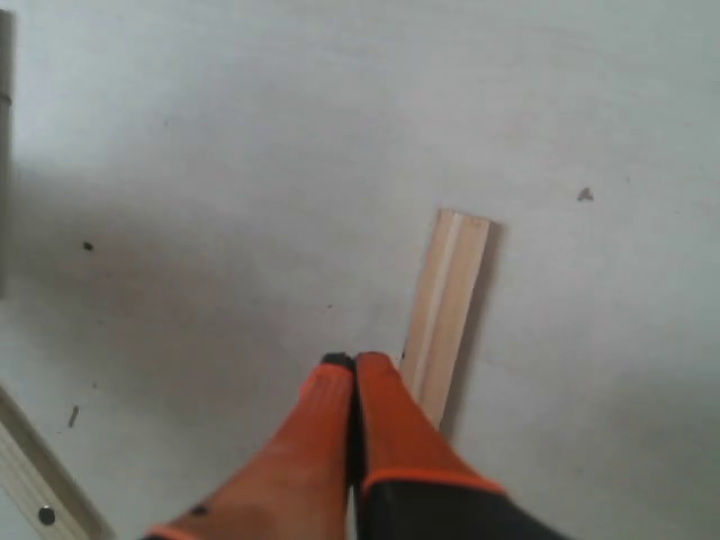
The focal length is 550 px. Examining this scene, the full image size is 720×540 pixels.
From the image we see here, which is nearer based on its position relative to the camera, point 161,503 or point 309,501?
point 309,501

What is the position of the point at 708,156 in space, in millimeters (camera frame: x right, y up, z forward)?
(109, 28, 175)

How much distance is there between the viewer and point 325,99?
192 millimetres

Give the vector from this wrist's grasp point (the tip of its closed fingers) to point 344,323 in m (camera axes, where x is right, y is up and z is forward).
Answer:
(-0.004, 0.005, 0.076)

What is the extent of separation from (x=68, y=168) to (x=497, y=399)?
0.177 m

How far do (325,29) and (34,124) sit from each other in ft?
0.378

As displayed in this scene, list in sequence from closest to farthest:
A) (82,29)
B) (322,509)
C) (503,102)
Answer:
(322,509)
(503,102)
(82,29)

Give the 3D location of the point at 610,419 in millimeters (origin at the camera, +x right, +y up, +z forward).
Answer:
(83, -57, 185)

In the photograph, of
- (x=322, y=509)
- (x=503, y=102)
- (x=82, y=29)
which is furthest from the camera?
(x=82, y=29)

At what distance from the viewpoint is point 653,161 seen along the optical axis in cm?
17.7

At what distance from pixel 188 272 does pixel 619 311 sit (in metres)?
0.150

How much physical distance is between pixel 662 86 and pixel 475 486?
0.154 metres

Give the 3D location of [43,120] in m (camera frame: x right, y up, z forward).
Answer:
(-0.118, 0.047, 0.209)

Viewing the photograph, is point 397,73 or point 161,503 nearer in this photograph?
point 397,73

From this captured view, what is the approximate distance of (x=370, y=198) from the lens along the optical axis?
19.2 centimetres

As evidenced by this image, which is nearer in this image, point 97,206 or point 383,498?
point 383,498

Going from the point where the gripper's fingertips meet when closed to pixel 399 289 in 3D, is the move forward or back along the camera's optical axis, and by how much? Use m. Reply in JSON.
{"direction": "forward", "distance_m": 0.072}

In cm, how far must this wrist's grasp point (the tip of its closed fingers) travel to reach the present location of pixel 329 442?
3.9

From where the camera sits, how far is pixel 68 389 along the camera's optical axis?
0.215 metres

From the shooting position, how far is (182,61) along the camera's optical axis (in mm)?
199

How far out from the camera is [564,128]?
0.592 ft

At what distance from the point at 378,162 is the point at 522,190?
4.9 centimetres

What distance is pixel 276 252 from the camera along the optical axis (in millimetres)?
199

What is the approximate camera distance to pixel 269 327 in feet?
0.659

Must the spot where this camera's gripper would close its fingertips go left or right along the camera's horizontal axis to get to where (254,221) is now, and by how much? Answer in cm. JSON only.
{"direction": "left", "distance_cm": 3.7}

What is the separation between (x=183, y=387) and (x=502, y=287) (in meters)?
0.122

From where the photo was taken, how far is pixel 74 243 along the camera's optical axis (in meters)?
0.210
